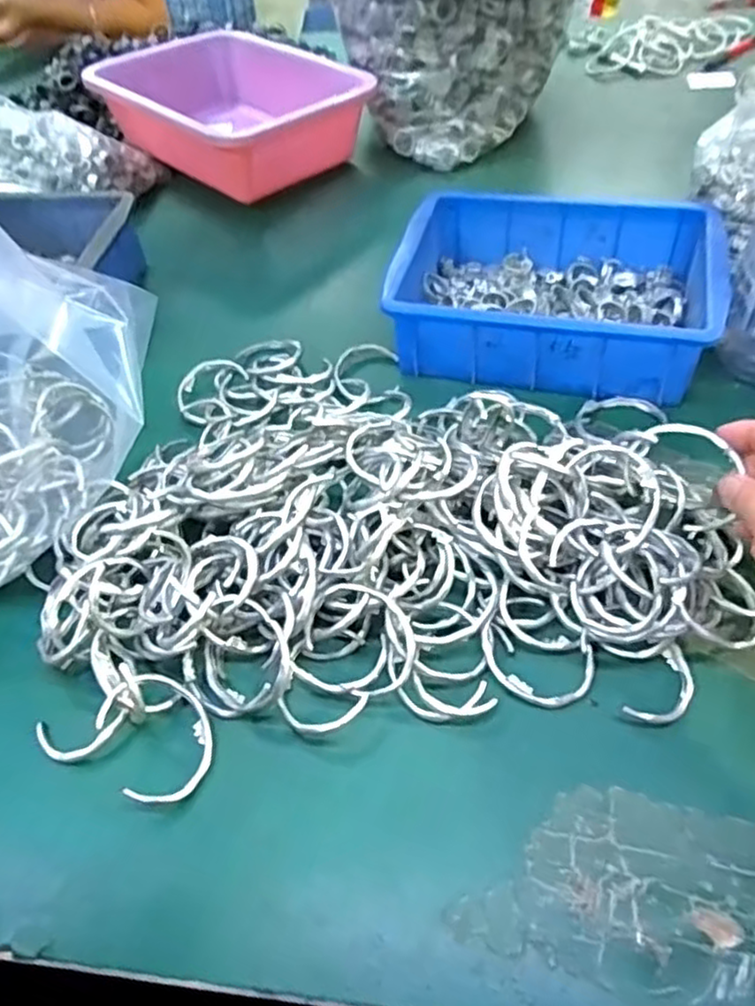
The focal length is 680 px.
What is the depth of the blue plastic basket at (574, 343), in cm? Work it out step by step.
Edges: (386, 272), (728, 311)
Real size ≈ 28.0 cm
Size in the image = √((728 − 386)² + (311 − 272)²) = 344 px
Distance = focal length × real size / size in the image = 680 × 28.0 / 344 = 55.3 cm
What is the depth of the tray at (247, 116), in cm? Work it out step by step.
Edges: (82, 72), (349, 161)
Real size ≈ 33.5 cm
Size in the image = √((349 − 82)² + (161 − 72)²) = 281 px
Distance = focal length × real size / size in the image = 680 × 33.5 / 281 = 81.1 cm
